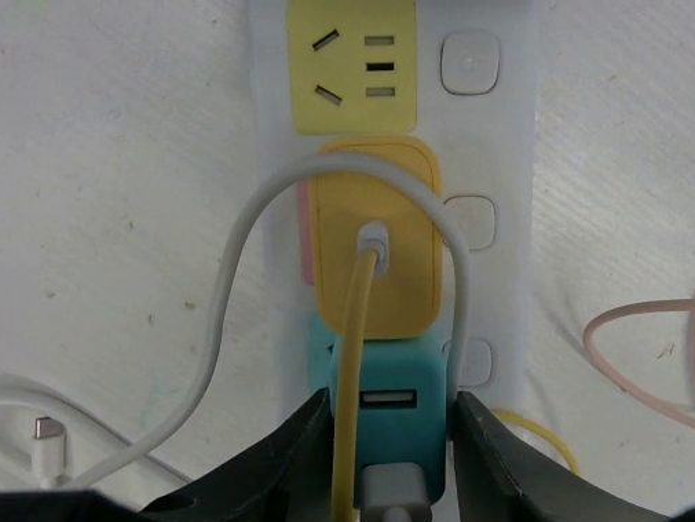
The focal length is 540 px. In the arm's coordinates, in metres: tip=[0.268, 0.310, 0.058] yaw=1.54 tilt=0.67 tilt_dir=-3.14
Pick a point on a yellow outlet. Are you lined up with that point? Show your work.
Yellow outlet: at (353, 47)
Spot straight below the gripper: (396, 404)
Gap right in the image ≈ -0.012 m
Gap up in the image ≈ 0.094 m
Image right, in the arm's axes = (cos(yaw), sin(yaw)) = (cos(1.54), sin(1.54)) = (0.031, 1.000)
Image up, in the arm's axes = (-sin(yaw), cos(yaw)) = (-1.000, 0.031)
Move = gap right × image right + gap up × image up = -0.012 × (0.031, 1.000) + 0.094 × (-1.000, 0.031) = (-0.094, -0.009) m
Goal = tip + move = (0.268, 0.310) + (-0.094, -0.009) = (0.174, 0.301) m
Length of the move = √((-0.094)² + (-0.009)²) = 0.094 m
Lined up (within 0.02 m)? 0.094 ≥ 0.02, so no
